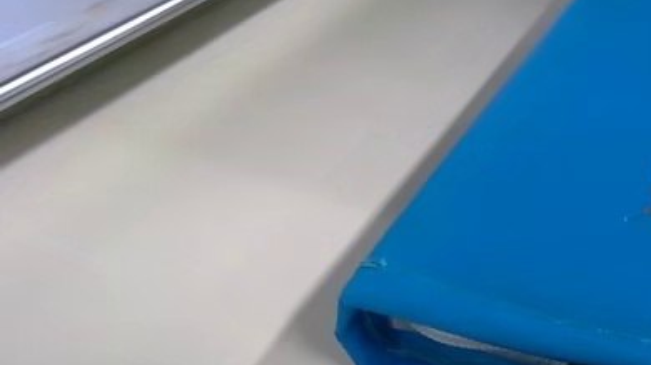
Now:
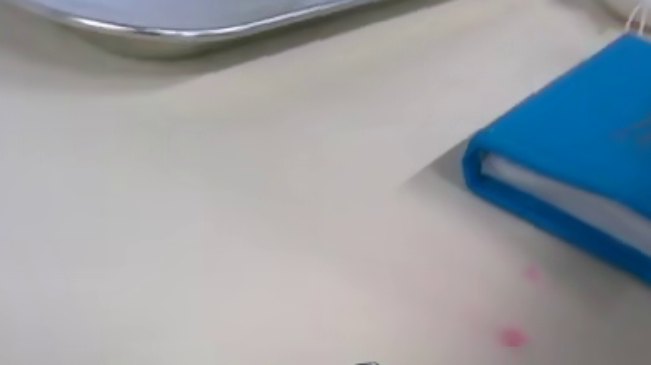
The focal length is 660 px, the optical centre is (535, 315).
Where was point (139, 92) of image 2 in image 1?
out of view
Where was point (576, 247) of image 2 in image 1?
out of view
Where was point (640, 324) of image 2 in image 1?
out of view
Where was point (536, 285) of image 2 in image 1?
out of view
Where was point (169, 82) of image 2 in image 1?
out of view
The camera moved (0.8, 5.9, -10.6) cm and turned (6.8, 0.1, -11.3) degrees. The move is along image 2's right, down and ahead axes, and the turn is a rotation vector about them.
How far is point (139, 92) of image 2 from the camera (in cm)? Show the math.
Same point in image 1: out of view, so can't triangulate
Depth by eye ≈ 19.7 cm
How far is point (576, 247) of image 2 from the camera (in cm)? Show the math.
Same point in image 1: out of view, so can't triangulate
Depth by eye ≈ 21.5 cm
